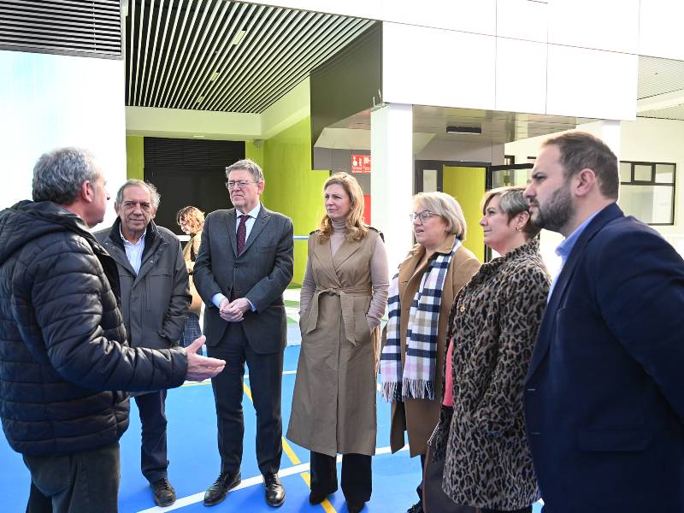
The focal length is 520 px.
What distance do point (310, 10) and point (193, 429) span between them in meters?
4.53

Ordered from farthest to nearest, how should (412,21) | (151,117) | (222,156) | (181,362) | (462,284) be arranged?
1. (222,156)
2. (151,117)
3. (412,21)
4. (462,284)
5. (181,362)

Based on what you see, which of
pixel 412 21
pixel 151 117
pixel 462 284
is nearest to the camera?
pixel 462 284

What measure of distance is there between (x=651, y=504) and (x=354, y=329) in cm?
166

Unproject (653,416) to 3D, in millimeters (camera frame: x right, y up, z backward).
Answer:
(712, -366, -1198)

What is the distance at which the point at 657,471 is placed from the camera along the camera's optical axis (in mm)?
1207

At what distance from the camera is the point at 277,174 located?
12.7m

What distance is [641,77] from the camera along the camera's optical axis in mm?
8836

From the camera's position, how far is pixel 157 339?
2.84 m

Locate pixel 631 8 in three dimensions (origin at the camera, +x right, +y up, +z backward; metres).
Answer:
(4.00, 3.43, -7.24)

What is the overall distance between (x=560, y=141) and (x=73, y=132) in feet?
16.4

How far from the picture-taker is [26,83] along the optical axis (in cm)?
500

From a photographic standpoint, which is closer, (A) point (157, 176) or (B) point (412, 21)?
(B) point (412, 21)

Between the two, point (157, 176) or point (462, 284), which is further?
point (157, 176)

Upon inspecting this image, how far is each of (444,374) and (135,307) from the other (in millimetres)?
1651

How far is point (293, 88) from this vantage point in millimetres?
9844

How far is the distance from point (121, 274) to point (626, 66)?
7.50 meters

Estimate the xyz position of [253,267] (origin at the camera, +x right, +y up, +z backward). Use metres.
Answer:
(-0.49, -0.06, -2.89)

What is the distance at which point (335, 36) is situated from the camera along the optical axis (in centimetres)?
671

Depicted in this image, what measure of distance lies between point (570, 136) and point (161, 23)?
649cm

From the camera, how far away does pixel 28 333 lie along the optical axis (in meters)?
1.50

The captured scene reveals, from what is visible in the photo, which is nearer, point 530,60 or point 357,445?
point 357,445

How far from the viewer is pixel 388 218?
652cm
